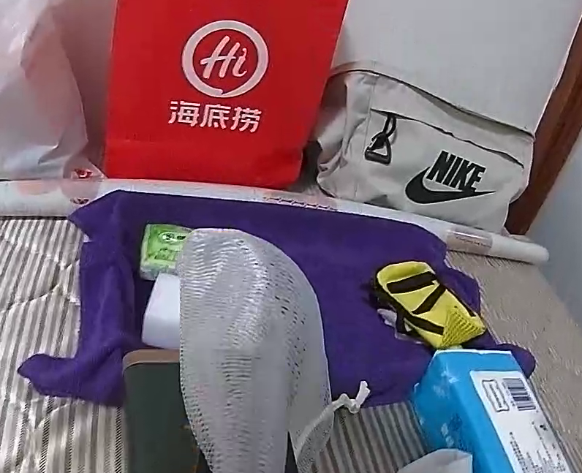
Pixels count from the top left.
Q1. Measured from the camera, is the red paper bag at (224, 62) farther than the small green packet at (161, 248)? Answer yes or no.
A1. yes

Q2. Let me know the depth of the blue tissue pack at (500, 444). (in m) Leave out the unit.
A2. 0.251

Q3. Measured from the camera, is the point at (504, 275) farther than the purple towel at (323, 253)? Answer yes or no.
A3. yes

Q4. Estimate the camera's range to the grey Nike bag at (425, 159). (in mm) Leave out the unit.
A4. 538

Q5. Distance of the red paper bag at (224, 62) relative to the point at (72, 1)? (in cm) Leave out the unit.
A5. 17.1

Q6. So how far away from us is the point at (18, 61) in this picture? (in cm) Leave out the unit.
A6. 31.5

